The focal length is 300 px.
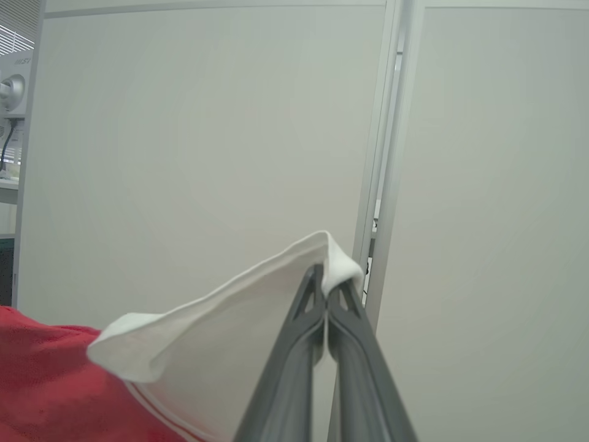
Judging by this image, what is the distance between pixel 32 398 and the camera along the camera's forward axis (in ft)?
0.57

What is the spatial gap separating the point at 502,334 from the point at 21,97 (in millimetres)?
1606

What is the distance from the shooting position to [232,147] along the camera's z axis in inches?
29.57

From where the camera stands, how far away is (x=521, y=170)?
54.5 cm

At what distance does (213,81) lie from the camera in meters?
0.77

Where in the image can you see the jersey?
[225,320]

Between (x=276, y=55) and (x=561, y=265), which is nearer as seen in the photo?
(x=561, y=265)

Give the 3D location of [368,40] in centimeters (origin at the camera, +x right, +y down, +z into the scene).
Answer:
(15.8, -38.4, 65.8)

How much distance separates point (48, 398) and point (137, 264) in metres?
0.70

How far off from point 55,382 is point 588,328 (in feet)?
2.58

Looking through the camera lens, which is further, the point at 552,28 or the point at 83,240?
the point at 83,240

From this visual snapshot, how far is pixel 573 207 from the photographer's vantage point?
51.2cm

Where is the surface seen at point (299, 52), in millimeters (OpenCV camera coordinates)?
(11, -377, 708)

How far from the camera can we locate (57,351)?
0.573 feet

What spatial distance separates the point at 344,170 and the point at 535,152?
1.214 feet

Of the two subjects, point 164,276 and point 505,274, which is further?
point 164,276

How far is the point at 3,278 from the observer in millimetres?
1386

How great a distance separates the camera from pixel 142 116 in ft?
2.72
